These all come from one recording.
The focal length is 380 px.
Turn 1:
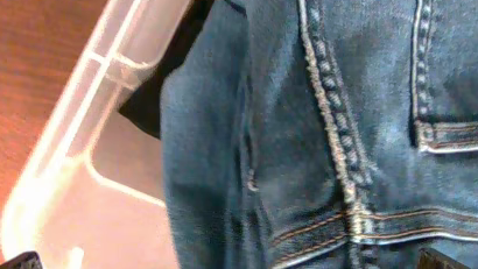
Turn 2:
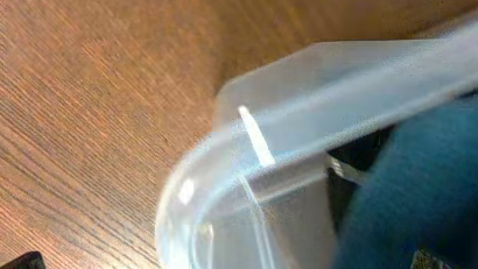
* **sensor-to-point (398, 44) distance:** 0.215 m
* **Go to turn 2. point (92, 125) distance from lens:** 0.212 m
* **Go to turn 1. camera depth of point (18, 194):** 0.257 m
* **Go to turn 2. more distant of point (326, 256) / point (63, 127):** point (326, 256)
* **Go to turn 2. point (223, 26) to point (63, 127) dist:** 0.106 m
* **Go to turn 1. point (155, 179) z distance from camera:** 0.286 m
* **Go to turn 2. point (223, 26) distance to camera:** 0.204 m
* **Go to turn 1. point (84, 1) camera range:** 0.257 m
